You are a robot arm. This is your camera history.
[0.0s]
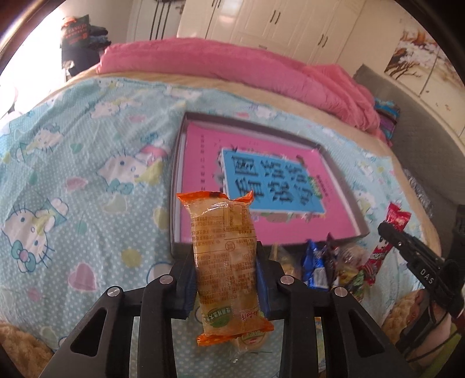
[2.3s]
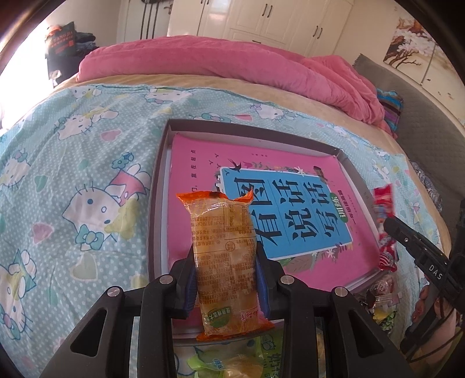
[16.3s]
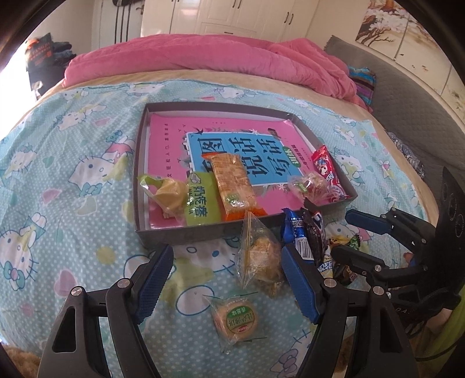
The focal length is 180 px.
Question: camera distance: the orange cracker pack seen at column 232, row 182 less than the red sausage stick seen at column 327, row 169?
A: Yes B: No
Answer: A

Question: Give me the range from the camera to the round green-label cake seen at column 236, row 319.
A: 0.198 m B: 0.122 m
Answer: B

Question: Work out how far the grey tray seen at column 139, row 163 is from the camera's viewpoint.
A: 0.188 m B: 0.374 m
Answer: A

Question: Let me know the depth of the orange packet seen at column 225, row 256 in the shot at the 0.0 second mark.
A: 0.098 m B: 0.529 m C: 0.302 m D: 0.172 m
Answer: A

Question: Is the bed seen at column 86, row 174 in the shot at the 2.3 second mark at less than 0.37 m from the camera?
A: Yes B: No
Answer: A

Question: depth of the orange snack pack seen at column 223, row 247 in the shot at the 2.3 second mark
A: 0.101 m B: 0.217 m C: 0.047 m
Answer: A

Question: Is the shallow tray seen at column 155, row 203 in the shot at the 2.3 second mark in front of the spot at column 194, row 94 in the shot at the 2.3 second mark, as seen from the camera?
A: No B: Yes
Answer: B

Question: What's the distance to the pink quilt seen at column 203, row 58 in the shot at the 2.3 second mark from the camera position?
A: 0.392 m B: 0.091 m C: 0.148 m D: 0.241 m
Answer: A

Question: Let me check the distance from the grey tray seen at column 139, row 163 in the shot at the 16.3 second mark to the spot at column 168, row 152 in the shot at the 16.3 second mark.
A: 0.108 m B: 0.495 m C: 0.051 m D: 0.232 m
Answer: C

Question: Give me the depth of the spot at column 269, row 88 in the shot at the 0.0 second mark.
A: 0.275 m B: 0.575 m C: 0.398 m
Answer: B

